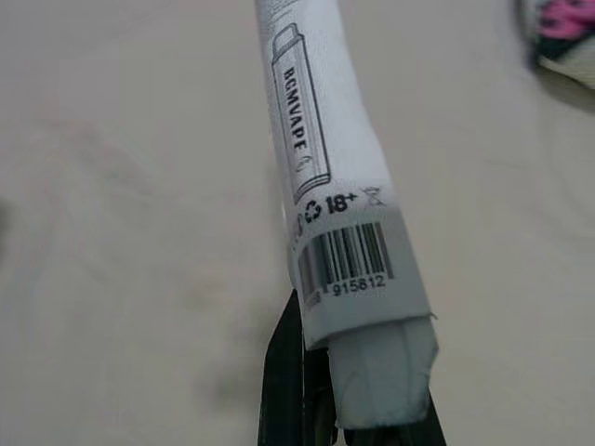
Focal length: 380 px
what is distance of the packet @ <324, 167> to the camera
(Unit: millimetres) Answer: ~76 mm
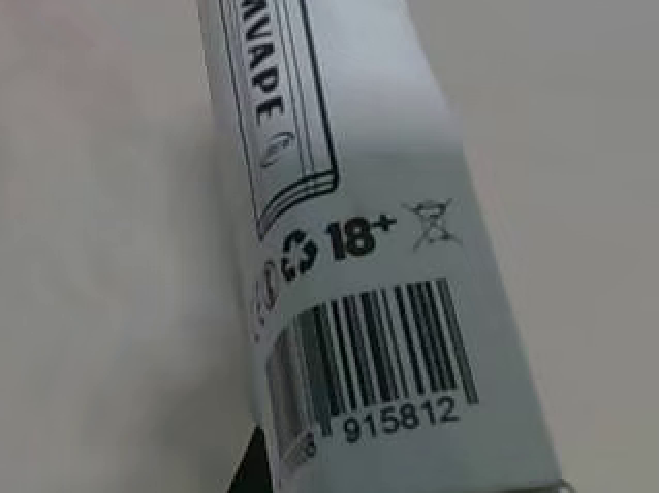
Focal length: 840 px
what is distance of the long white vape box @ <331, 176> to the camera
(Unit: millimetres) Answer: ~75 mm
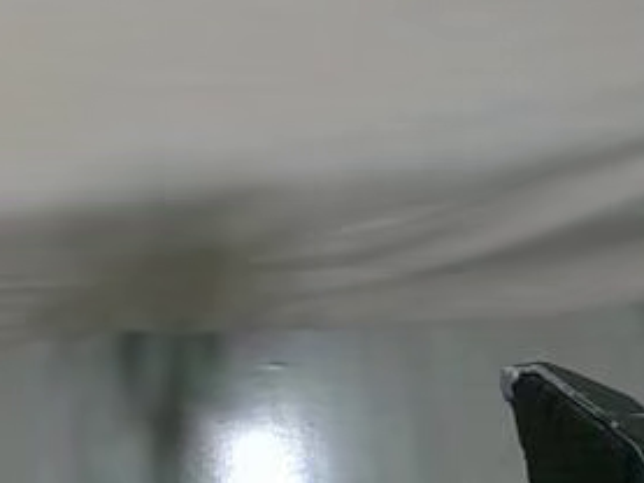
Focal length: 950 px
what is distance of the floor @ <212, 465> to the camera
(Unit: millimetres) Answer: ~693 mm
